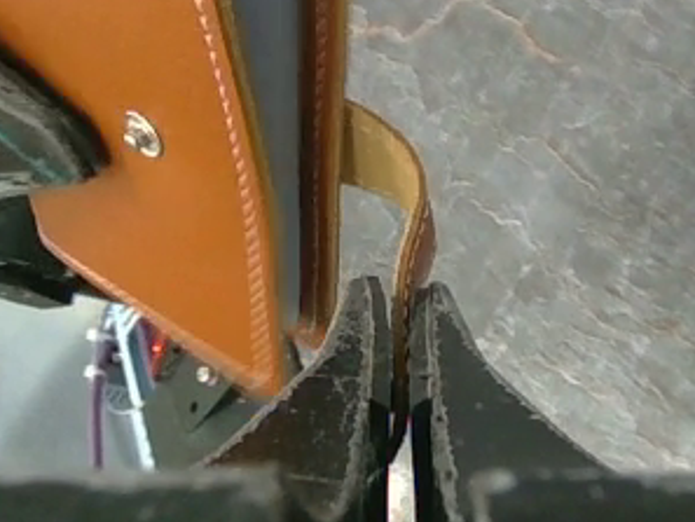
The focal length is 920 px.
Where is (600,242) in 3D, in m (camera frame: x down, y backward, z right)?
(-0.007, -0.325, 0.091)

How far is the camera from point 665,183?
0.310 metres

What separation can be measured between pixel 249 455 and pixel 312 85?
68 mm

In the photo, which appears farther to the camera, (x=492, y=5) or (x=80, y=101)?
(x=492, y=5)

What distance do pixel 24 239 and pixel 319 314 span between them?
0.941 feet

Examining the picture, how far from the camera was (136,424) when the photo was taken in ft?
1.745

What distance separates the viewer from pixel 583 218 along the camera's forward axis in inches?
13.13

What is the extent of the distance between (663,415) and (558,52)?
6.00 inches

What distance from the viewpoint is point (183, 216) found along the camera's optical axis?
0.531 feet

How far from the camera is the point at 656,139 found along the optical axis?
1.039ft

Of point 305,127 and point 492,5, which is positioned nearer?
point 305,127

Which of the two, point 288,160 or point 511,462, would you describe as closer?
point 511,462

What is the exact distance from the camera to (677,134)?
31.1 centimetres

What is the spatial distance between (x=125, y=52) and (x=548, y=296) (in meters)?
0.229

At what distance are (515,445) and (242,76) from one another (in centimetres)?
7.1

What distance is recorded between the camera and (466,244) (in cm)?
37.6

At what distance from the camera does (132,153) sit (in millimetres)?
159

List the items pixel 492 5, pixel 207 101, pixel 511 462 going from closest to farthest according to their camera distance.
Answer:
1. pixel 511 462
2. pixel 207 101
3. pixel 492 5

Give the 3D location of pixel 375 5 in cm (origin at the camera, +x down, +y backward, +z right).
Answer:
(-13.2, -46.6, 1.5)

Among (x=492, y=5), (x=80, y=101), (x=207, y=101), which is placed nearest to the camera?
(x=207, y=101)

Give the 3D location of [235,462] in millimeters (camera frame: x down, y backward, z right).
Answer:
(17, -79, -9)

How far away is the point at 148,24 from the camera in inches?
5.24

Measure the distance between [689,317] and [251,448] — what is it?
0.240m
